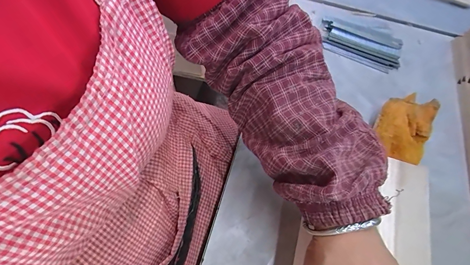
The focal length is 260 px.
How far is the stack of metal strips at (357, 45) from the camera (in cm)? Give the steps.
Edges: (321, 28), (399, 57)
True size ≈ 13.9 cm
Size in pixels = √((399 − 321)² + (57 − 28)²) = 83 px
Distance from the camera = focal length × true size / size in pixels = 260 × 13.9 / 83 = 43.5 cm
